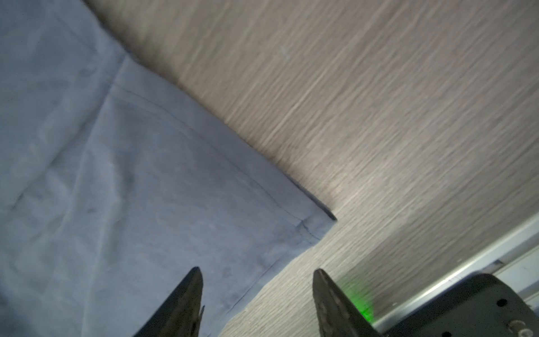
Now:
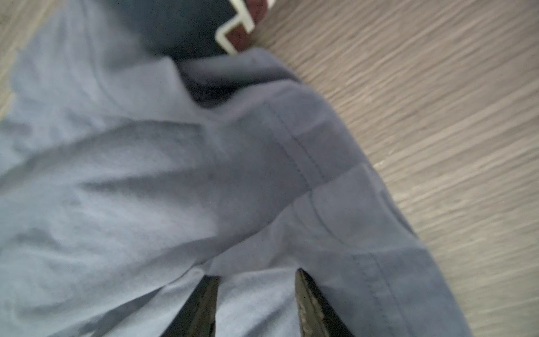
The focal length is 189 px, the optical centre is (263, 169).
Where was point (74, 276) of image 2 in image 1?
out of view
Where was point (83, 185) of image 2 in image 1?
out of view
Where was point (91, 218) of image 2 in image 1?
out of view
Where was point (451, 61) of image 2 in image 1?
out of view
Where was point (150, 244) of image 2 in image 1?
out of view
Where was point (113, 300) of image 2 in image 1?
out of view
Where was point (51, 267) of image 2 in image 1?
out of view
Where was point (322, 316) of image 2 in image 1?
on the gripper
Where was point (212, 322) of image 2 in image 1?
on the gripper
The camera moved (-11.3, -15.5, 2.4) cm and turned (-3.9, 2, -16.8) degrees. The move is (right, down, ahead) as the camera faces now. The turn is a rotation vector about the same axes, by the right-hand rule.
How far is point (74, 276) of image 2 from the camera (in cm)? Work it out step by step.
Same point in image 1: out of view, so can't triangulate
Depth ≈ 10.9 cm
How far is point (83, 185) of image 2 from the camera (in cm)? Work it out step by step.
Same point in image 1: out of view, so can't triangulate
Depth ≈ 8.9 cm
